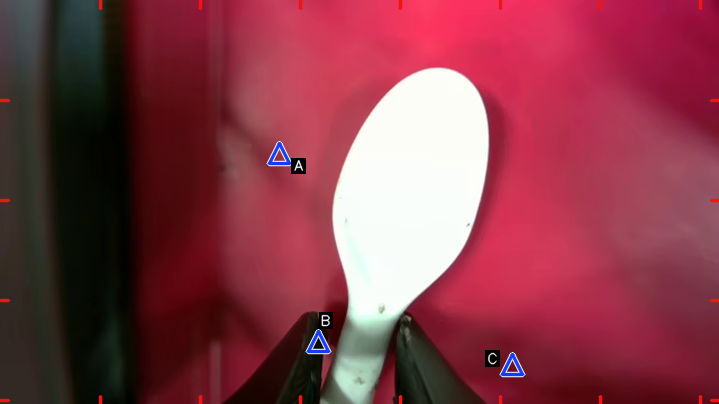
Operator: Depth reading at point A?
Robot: It's about 9.8 centimetres away.
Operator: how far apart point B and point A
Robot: Around 4.9 centimetres, point to point.
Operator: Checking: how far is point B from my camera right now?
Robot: Maybe 8.9 centimetres.
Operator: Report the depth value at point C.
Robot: I'd estimate 9.4 centimetres.
